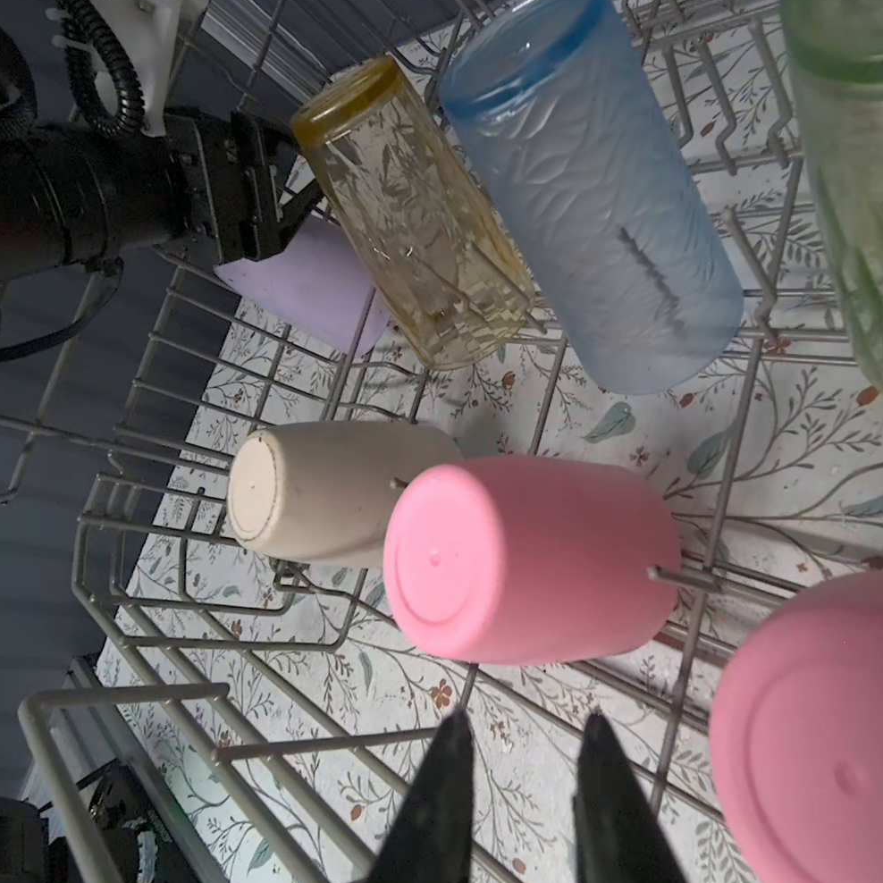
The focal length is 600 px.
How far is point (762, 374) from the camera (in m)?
0.297
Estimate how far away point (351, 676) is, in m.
0.407
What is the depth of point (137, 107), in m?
0.278
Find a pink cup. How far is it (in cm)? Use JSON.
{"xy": [522, 547], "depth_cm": 19.6}
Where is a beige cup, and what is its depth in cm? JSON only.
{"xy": [319, 476], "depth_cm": 28.2}
